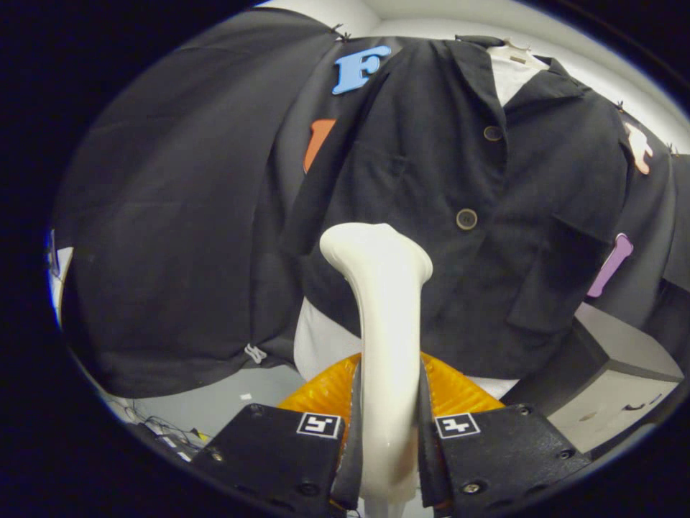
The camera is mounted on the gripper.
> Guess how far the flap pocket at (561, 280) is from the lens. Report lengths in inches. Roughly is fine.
7 inches
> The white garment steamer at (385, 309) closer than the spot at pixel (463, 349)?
yes
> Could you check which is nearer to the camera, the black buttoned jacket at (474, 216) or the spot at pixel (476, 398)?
the spot at pixel (476, 398)
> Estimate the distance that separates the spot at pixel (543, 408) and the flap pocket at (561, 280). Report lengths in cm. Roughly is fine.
20 centimetres
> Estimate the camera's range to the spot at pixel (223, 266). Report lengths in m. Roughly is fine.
0.89 metres
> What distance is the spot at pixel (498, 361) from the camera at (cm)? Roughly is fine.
22 centimetres
